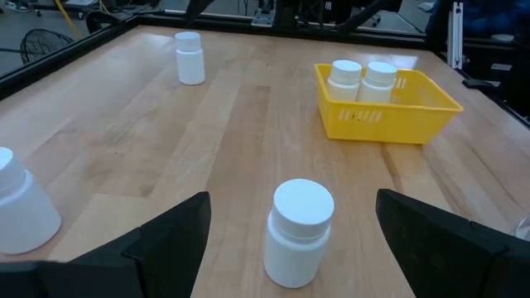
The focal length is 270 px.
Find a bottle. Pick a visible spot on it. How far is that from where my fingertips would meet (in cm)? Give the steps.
Where the fingertips would meet: pixel (292, 198), depth ≈ 11.0 cm
Bottle: pixel (299, 228), depth ≈ 14.7 cm
Ahead = object depth - fingertip depth = 14.7 - 11.0 = 3.7 cm
Right of the fingertips ≈ 0.7 cm
Down from the fingertips ≈ 2.2 cm
Distance = √(ahead² + right² + down²) = √(3.7² + 0.7² + 2.2²) = 4.4 cm
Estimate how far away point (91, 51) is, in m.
0.48
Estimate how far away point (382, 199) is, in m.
0.10
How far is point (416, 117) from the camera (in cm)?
29.4
